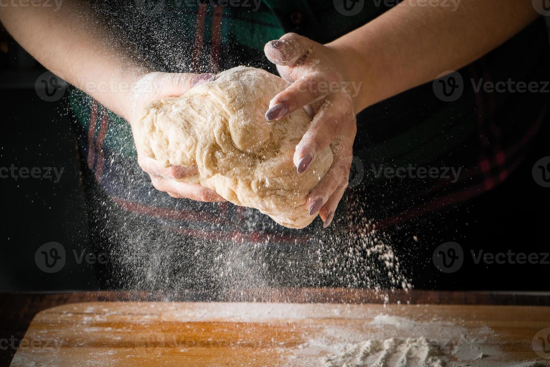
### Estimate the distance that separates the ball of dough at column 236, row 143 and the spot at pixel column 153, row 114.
3.3 inches

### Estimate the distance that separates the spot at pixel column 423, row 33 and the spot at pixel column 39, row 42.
17.5 inches

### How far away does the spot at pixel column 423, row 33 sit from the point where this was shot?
27.9 inches

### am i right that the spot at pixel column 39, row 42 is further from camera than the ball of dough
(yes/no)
yes

